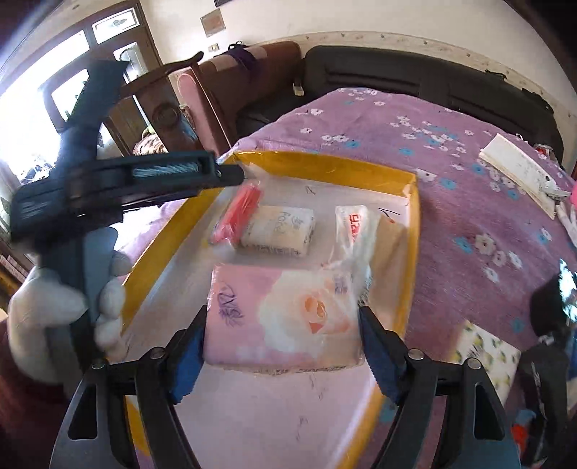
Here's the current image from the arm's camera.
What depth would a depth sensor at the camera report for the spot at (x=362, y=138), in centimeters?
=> about 32.0cm
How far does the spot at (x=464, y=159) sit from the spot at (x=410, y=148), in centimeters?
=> about 10.1cm
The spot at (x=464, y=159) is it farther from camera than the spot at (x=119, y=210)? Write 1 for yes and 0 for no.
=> 1
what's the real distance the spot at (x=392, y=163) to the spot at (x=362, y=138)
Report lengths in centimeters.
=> about 8.6cm
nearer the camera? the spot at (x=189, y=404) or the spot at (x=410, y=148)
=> the spot at (x=189, y=404)
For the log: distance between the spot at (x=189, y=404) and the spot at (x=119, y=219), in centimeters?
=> about 15.3cm
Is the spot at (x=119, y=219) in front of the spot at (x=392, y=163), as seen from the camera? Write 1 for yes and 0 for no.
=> 1
